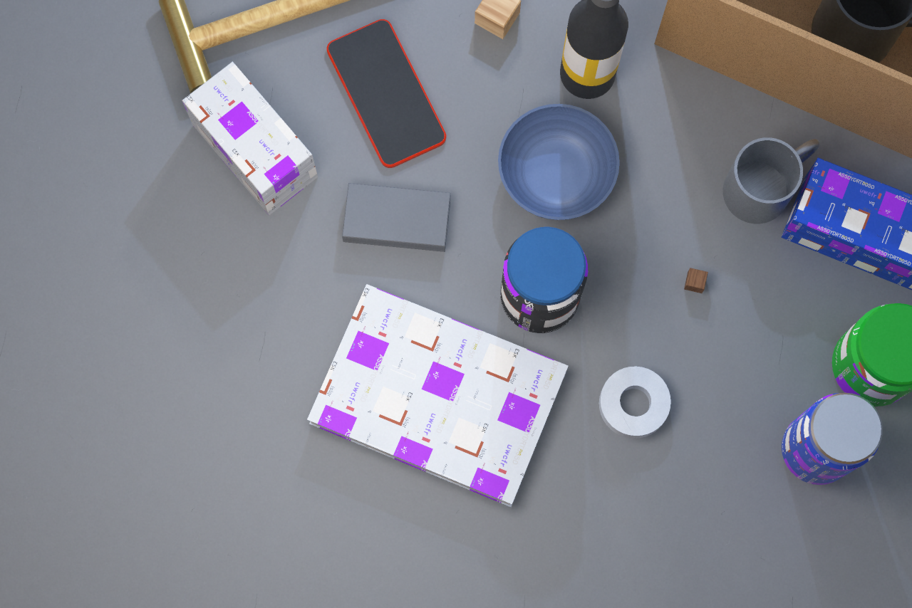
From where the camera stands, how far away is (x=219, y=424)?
1796 millimetres

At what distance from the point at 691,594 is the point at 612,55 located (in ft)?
1.797

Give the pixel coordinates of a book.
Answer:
(437, 395)

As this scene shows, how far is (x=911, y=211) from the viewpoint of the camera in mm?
1779

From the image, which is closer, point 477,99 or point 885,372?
point 885,372

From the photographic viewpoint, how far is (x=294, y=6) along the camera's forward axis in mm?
1873

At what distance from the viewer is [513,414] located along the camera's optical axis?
1.771 m

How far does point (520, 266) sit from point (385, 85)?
29.6 centimetres

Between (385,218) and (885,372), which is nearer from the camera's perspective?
(885,372)

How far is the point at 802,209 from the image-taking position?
1779 mm

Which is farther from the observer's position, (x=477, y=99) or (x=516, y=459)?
(x=477, y=99)

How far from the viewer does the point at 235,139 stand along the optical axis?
5.843 ft

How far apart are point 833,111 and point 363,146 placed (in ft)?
1.630

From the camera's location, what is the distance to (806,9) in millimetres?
1897

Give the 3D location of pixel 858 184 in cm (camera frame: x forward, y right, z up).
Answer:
(178.5, 41.0, 12.1)

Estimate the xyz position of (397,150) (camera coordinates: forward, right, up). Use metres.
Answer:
(1.854, -0.062, 0.162)

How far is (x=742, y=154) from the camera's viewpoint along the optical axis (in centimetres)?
179.8

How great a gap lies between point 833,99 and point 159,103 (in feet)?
2.328
